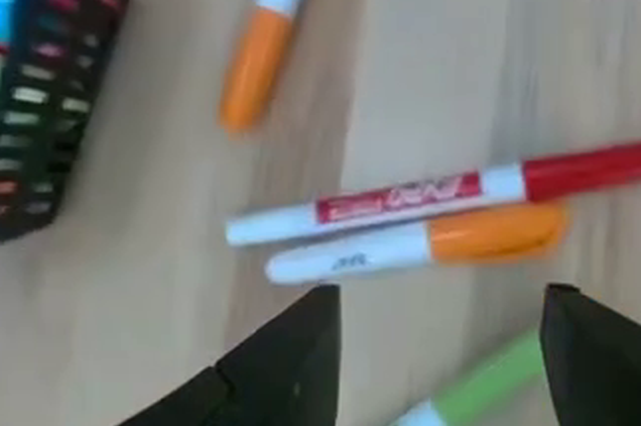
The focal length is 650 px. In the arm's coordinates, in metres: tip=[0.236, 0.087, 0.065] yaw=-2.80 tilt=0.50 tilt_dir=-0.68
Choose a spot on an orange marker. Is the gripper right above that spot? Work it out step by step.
Orange marker: pixel (512, 232)
Spot straight below the gripper: (499, 292)
Offset right in the image ≈ 0.005 m
Offset up in the image ≈ 0.016 m
Image right, in the arm's axes = (cos(yaw), sin(yaw)) = (cos(-2.80), sin(-2.80)) = (-0.942, -0.335)
Image up, in the arm's axes = (-sin(yaw), cos(yaw)) = (0.335, -0.942)
Move = offset right × image right + offset up × image up = 0.005 × (-0.942, -0.335) + 0.016 × (0.335, -0.942) = (0.001, -0.017) m
New position = tip + move = (0.236, 0.087) + (0.001, -0.017) = (0.237, 0.070) m
Length of the move = √(0.001² + (-0.017)²) = 0.017 m
Lined up (within 0.02 m)? 0.017 < 0.02, so yes
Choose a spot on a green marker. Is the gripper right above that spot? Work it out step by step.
Green marker: pixel (499, 377)
Spot straight below the gripper: (499, 292)
Offset right in the image ≈ 0.000 m
Offset up in the image ≈ -0.023 m
Image right, in the arm's axes = (cos(yaw), sin(yaw)) = (cos(-2.80), sin(-2.80)) = (-0.942, -0.335)
Image up, in the arm's axes = (-sin(yaw), cos(yaw)) = (0.335, -0.942)
Move = offset right × image right + offset up × image up = 0.000 × (-0.942, -0.335) + (-0.023) × (0.335, -0.942) = (-0.008, 0.022) m
New position = tip + move = (0.236, 0.087) + (-0.008, 0.022) = (0.228, 0.109) m
Length of the move = √((-0.008)² + 0.022²) = 0.023 m
Lined up (within 0.02 m)? 0.023 ≥ 0.02, so no
